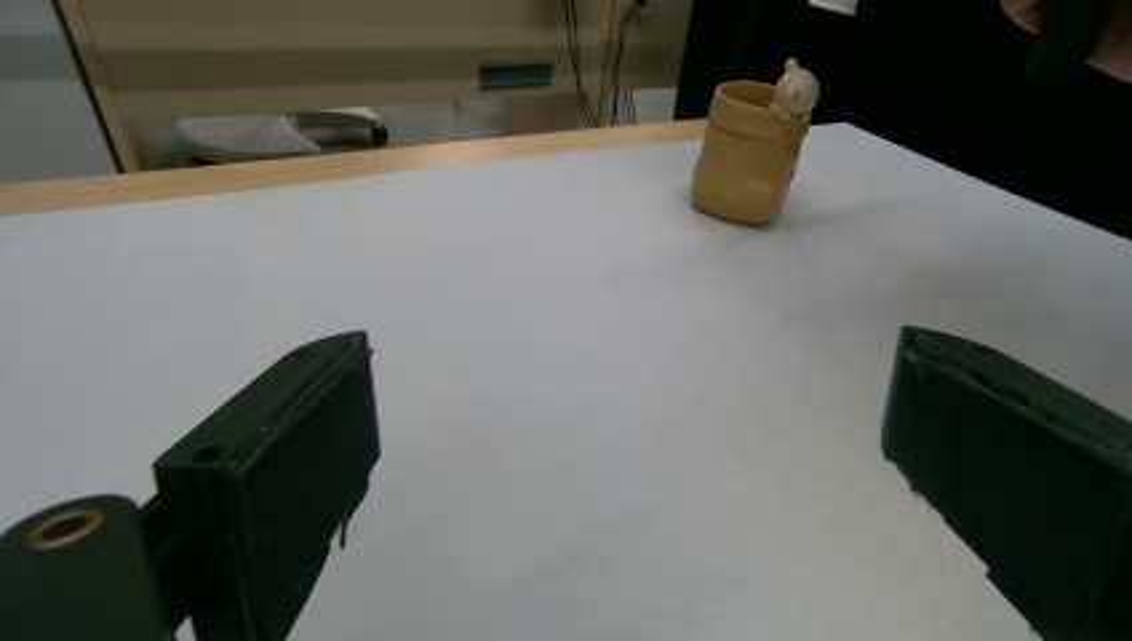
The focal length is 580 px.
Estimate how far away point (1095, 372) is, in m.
0.307
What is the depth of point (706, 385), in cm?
26.7
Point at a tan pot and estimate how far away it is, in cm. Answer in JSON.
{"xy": [751, 140], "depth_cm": 37.2}
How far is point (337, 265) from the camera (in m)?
0.313
